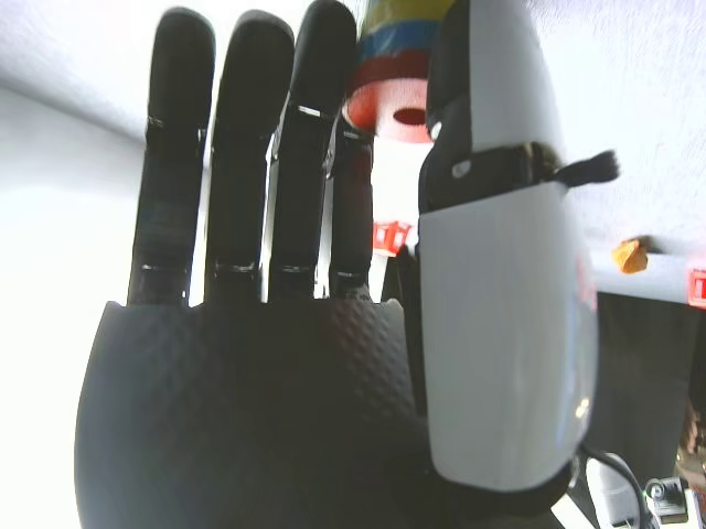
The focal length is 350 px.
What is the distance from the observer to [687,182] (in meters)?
0.189

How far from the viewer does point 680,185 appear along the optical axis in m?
0.194

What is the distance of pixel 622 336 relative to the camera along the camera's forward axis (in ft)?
3.191

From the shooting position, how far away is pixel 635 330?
0.962 m

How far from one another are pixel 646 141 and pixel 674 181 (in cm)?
5.4

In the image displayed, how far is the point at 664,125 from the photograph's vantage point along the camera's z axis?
0.146 meters

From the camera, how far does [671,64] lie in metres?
0.114

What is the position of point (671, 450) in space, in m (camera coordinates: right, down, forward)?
(0.861, 0.481, 0.907)

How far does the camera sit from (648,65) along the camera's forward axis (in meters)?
0.117

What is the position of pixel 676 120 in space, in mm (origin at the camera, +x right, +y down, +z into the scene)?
(136, -66, 142)

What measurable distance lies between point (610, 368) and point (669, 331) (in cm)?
18.3

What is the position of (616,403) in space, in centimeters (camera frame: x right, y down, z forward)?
(74.3, 37.0, 96.7)

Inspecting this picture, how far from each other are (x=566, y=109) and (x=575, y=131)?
0.020 m

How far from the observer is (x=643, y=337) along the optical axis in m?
0.953

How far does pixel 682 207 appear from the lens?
0.222 m
